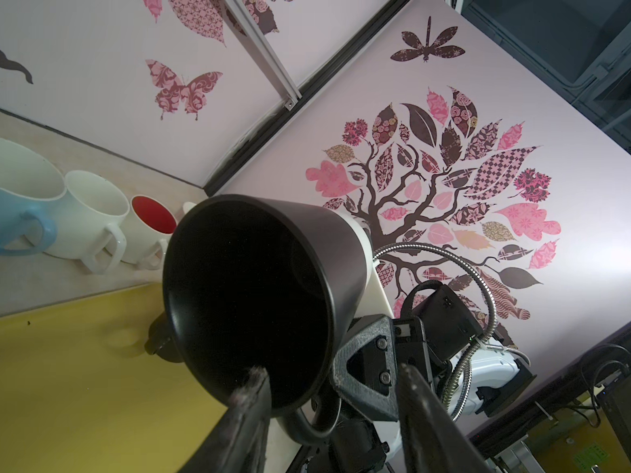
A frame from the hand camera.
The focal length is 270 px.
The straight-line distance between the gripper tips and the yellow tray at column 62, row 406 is 13.6 inches.
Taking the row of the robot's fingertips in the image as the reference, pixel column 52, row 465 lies below it.
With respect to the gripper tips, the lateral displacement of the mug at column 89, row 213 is 12.4 inches to the left.
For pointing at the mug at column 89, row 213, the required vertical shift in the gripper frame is down.
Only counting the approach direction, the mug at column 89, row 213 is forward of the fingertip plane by 10.4 inches.
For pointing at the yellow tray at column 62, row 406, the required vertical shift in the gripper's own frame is down.
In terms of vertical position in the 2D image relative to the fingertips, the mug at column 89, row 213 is further up.
